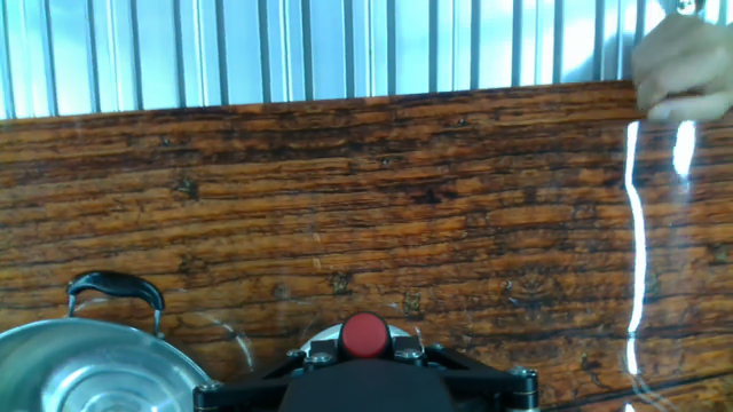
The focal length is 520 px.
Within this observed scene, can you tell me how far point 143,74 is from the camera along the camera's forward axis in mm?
478

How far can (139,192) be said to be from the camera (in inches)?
19.29

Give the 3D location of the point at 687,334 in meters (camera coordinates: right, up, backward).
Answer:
(0.326, -0.125, -0.534)

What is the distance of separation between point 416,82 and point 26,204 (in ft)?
1.258

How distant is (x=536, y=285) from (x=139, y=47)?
0.442 metres

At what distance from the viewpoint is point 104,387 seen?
49.9 centimetres

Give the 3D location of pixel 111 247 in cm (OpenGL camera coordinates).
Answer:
(-24.7, -3.3, -49.5)

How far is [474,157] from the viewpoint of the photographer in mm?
499

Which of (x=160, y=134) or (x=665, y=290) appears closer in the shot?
(x=160, y=134)

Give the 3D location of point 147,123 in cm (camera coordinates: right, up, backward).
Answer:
(-20.8, 8.4, -48.2)

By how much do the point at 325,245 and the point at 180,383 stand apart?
0.191 meters

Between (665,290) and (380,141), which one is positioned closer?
(380,141)

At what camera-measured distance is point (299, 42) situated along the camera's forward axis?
48.0 cm

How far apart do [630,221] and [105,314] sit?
521 mm

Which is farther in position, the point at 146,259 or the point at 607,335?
the point at 607,335

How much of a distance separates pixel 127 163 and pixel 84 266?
4.27 inches

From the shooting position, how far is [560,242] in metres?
0.514

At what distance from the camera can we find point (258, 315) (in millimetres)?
511

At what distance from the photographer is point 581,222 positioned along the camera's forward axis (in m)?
0.512

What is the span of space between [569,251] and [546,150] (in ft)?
0.339

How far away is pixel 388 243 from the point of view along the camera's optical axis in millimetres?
507
